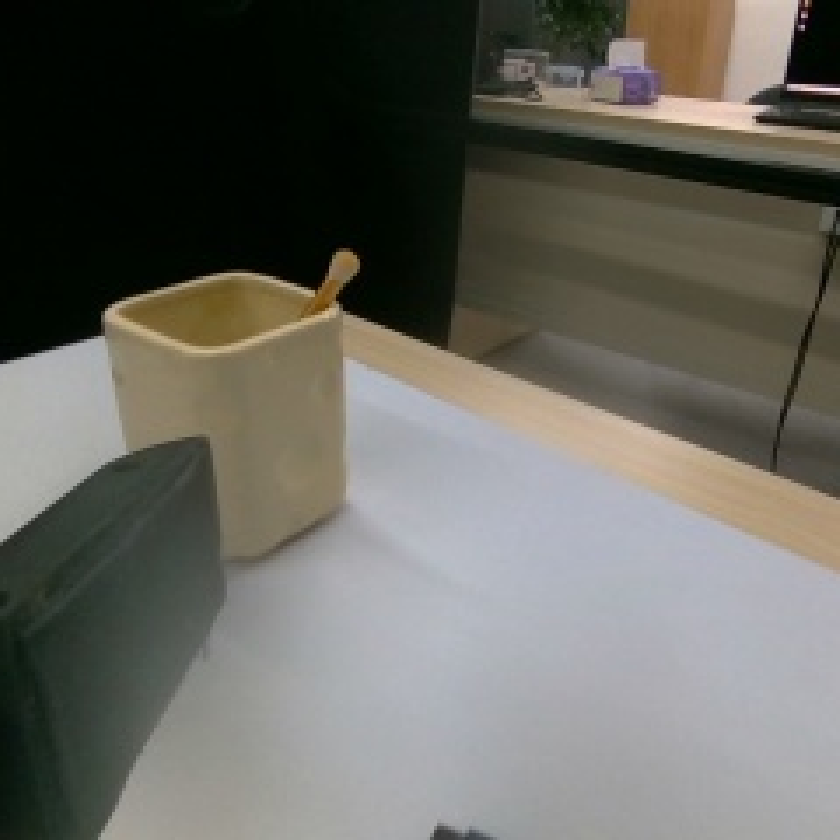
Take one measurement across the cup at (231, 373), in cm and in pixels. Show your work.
True size ~ 13.7 cm
Endpoints: (214, 274), (264, 553)
Size in the image = sqrt((264 - 214)**2 + (553 - 274)**2) = 283 px
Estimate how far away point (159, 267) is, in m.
0.98
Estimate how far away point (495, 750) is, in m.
0.27
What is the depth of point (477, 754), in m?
0.27
